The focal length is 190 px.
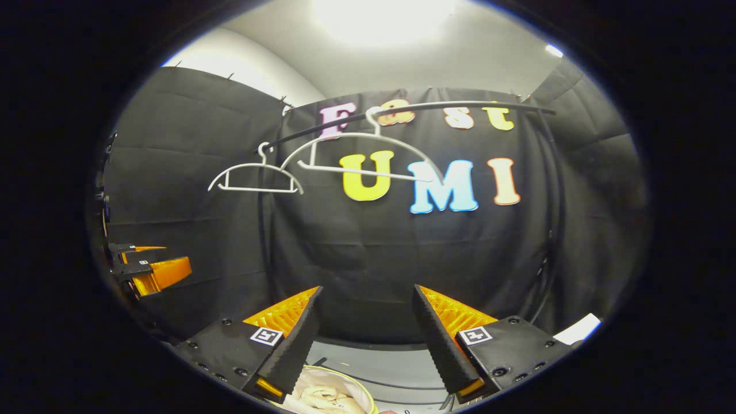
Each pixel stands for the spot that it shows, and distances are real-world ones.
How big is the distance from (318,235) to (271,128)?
93.6cm

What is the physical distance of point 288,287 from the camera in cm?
98.3

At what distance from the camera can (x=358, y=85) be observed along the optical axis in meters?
2.137

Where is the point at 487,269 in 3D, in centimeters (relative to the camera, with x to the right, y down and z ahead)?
(63.8, 35.3, 79.8)

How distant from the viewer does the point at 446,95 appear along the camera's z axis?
0.948 m

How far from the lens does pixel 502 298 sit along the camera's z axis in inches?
29.76

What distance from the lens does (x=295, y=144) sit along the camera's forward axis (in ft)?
3.703

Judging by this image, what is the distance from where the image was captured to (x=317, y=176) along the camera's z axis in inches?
42.03

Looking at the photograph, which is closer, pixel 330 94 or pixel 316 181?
pixel 316 181

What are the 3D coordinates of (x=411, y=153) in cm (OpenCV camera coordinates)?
(23.7, -36.8, 95.7)

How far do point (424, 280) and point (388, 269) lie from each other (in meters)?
0.207

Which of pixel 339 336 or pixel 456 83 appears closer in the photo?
pixel 339 336

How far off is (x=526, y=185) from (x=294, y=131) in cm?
156.9

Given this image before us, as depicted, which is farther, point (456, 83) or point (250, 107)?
point (456, 83)

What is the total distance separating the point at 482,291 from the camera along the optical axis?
79.6 cm

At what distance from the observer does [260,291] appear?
0.917 m

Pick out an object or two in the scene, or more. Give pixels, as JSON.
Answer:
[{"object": "laundry hamper", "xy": [357, 393]}, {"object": "clothes", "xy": [325, 397]}]

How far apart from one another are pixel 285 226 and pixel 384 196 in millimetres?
641
